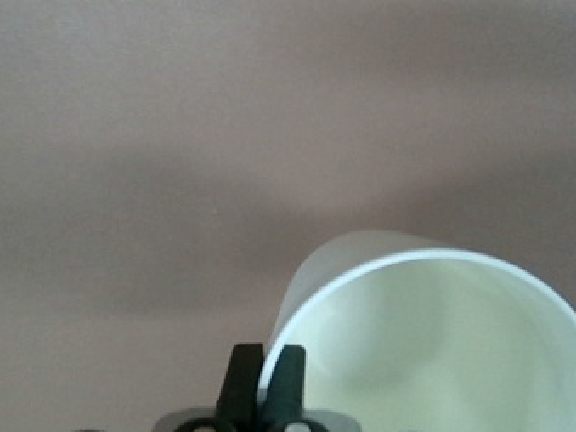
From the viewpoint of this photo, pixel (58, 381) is 32.2cm away.
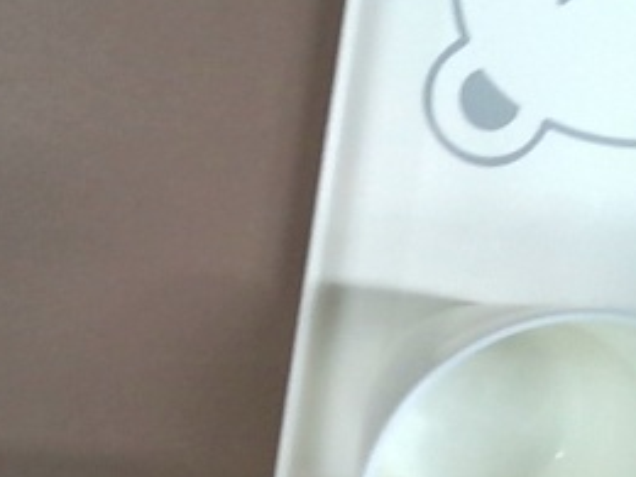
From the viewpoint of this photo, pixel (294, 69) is 23.4cm away.
